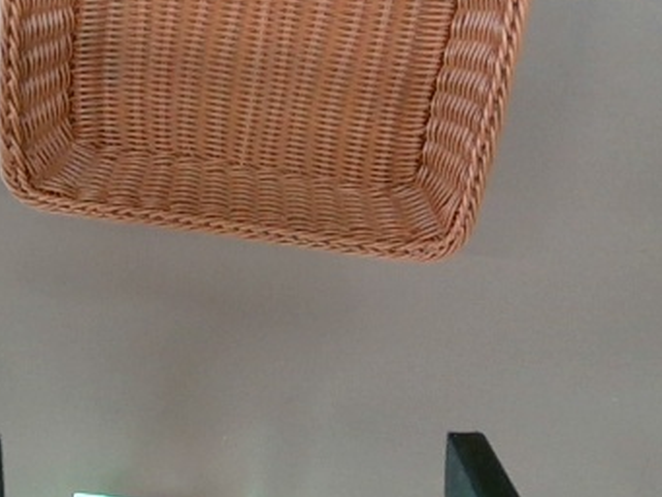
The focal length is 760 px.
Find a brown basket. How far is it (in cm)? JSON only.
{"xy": [253, 59], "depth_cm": 55.9}
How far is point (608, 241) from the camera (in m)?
0.623
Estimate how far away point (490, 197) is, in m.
0.607
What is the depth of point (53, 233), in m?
0.614
